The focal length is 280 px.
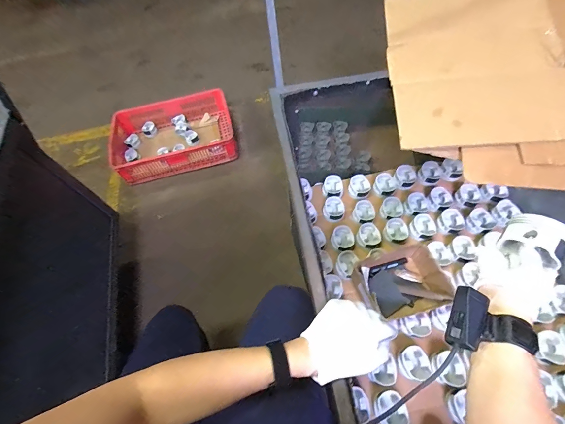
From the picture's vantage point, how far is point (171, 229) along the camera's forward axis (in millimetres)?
1327

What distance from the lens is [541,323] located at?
0.726m

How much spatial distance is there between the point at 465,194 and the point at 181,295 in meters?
1.218

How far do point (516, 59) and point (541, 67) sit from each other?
0.173 ft

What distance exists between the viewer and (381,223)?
36.59 inches

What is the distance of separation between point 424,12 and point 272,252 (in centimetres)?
106.4

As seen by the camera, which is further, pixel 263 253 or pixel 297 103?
pixel 263 253

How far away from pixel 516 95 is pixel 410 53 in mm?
254

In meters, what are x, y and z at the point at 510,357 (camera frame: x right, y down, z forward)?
(0.254, 0.162, 0.307)

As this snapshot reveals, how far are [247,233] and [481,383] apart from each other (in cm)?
112.7

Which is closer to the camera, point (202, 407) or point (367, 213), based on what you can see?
point (202, 407)

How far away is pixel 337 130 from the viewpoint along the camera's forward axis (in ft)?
4.687

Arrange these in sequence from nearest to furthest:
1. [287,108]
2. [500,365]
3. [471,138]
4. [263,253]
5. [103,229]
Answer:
[500,365], [471,138], [287,108], [103,229], [263,253]

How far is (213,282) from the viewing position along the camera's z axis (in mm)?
1327

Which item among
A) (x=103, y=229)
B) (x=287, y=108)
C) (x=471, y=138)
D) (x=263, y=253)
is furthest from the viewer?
(x=263, y=253)

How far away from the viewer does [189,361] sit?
342mm

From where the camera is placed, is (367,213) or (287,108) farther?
(367,213)

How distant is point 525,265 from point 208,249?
3.842ft

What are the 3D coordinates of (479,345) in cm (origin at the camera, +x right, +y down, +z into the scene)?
(23.4, 15.9, 32.8)

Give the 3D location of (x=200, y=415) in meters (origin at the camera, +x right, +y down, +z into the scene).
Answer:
(-0.098, 0.244, 0.330)

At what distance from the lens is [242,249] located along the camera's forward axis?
1352mm

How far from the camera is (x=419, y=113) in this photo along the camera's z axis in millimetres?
642

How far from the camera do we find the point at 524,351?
1.009 feet
